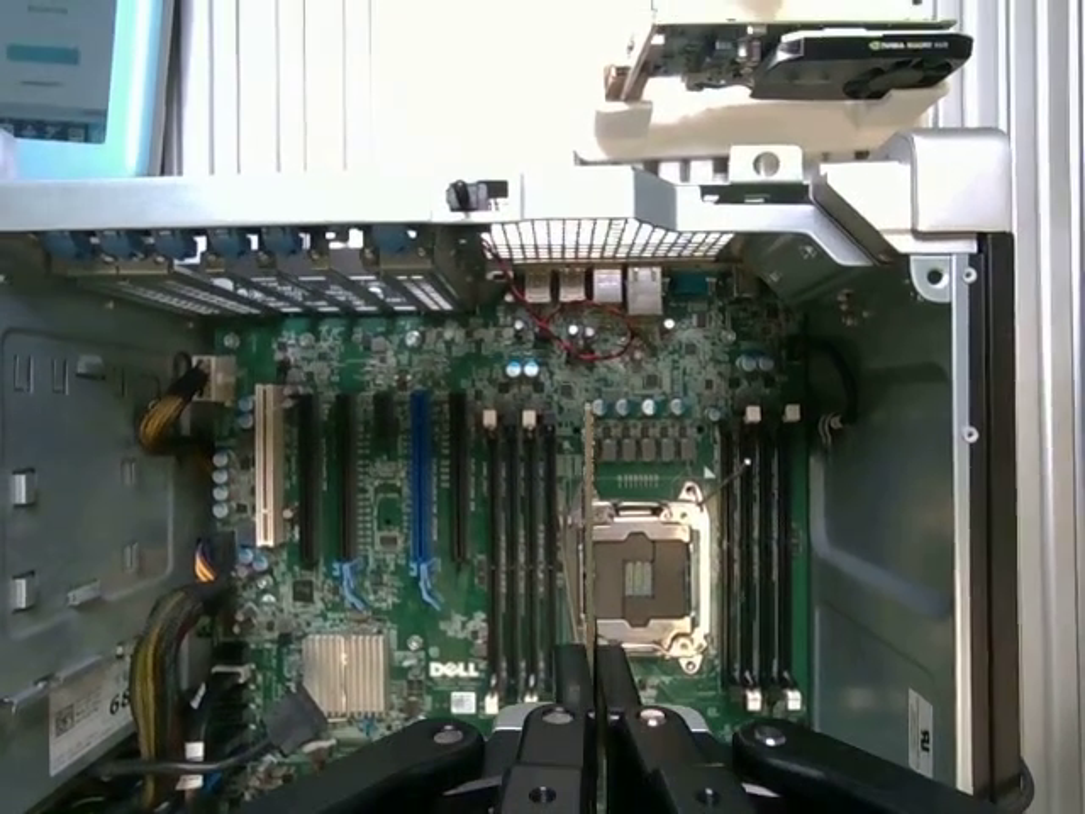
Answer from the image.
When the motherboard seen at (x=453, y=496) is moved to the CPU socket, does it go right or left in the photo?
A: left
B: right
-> B
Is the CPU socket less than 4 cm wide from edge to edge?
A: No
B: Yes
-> A
